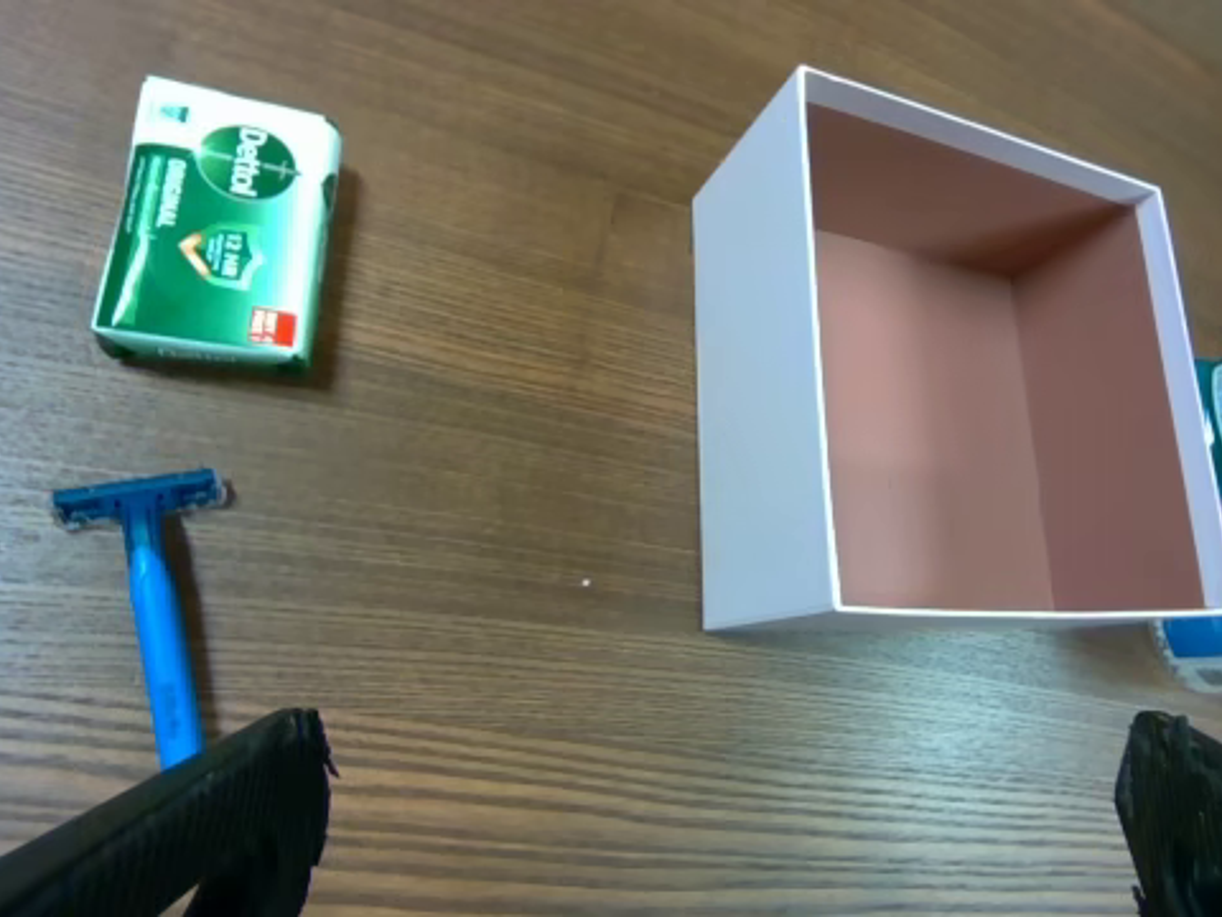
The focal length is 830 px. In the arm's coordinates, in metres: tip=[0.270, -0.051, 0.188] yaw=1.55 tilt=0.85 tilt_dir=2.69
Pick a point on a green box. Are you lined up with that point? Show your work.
Green box: pixel (207, 294)
Spot straight below the gripper: (457, 723)
Gap right in the image ≈ -0.090 m
Gap up in the image ≈ 0.122 m
Image right, in the arm's axes = (cos(yaw), sin(yaw)) = (cos(1.55), sin(1.55)) = (0.021, 1.000)
Image up, in the arm's axes = (-sin(yaw), cos(yaw)) = (-1.000, 0.021)
Move = gap right × image right + gap up × image up = -0.090 × (0.021, 1.000) + 0.122 × (-1.000, 0.021) = (-0.124, -0.087) m
New position = tip + move = (0.270, -0.051) + (-0.124, -0.087) = (0.146, -0.138) m
Length of the move = √((-0.124)² + (-0.087)²) = 0.151 m
Lined up (within 0.02 m)? 0.151 ≥ 0.02, so no
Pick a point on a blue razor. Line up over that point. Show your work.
Blue razor: pixel (133, 505)
Spot straight below the gripper: (457, 723)
Gap right in the image ≈ -0.099 m
Gap up in the image ≈ 0.059 m
Image right, in the arm's axes = (cos(yaw), sin(yaw)) = (cos(1.55), sin(1.55)) = (0.021, 1.000)
Image up, in the arm's axes = (-sin(yaw), cos(yaw)) = (-1.000, 0.021)
Move = gap right × image right + gap up × image up = -0.099 × (0.021, 1.000) + 0.059 × (-1.000, 0.021) = (-0.061, -0.098) m
New position = tip + move = (0.270, -0.051) + (-0.061, -0.098) = (0.209, -0.149) m
Length of the move = √((-0.061)² + (-0.098)²) = 0.115 m
Lined up before moving (within 0.02 m)? 0.115 ≥ 0.02, so no
